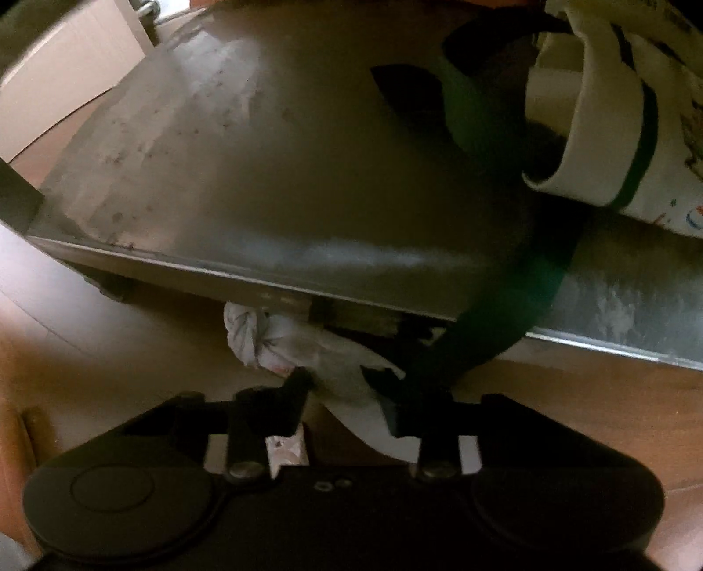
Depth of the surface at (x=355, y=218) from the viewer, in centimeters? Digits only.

9.0

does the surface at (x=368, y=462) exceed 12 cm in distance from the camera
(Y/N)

Y

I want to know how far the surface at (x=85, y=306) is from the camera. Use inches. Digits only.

8.6

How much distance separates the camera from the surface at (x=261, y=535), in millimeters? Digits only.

36

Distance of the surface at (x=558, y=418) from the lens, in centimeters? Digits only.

14.9

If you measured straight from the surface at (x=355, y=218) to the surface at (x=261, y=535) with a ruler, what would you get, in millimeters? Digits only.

79

